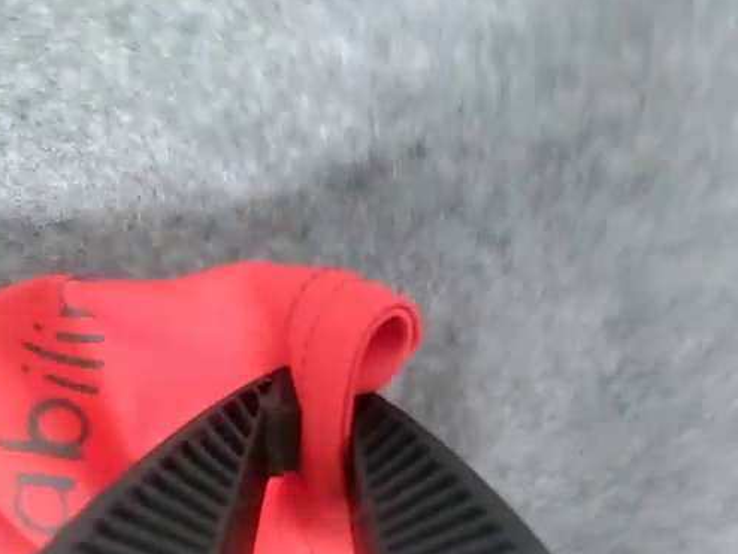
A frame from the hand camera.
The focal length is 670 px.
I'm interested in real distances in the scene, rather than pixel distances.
### Next, the distance between point (393, 197) and point (181, 75).
roughly 6.6 centimeters

### Range to point (181, 75)?
roughly 18.2 centimeters

### What distance is point (538, 380) from the camera at?
roughly 19.3 centimeters

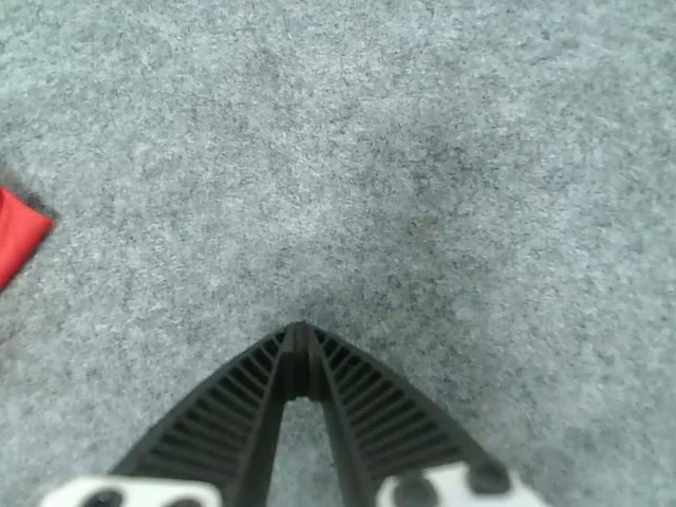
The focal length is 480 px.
### Next, the distance between point (372, 112) and point (427, 322).
roughly 8.3 centimeters

### Range to point (372, 112)?
roughly 18.4 centimeters

### What distance is point (108, 165) from the camera at?
roughly 17.5 centimeters

